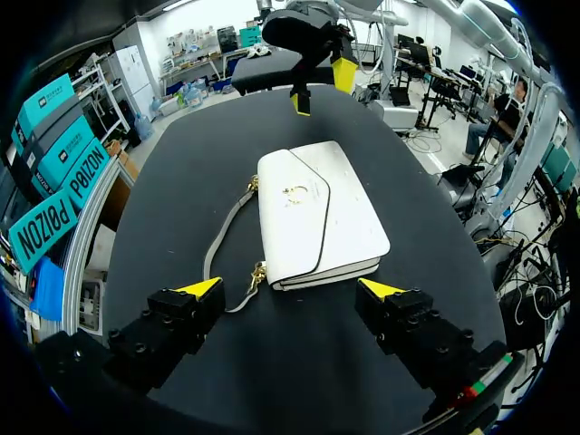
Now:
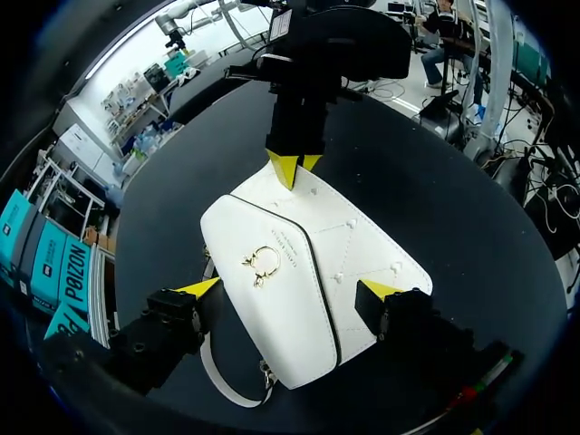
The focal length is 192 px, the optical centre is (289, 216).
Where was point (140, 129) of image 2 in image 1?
[191, 77]
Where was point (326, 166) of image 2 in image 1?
hidden
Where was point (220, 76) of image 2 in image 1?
[288, 68]
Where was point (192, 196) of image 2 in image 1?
[237, 150]
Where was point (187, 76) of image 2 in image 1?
[257, 52]
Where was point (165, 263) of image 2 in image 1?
[193, 188]
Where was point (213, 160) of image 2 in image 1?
[263, 133]
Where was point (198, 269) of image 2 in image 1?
[224, 201]
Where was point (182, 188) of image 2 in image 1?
[229, 142]
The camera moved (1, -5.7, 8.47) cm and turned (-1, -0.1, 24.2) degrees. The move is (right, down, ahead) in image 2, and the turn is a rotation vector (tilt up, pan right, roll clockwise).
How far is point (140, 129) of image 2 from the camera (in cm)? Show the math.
In image 1: (191, 77)
Lens distortion: too large to triangulate
Depth ≈ 291.6 cm
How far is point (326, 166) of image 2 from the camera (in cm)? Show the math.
In image 1: hidden, so can't triangulate
Depth ≈ 24.9 cm
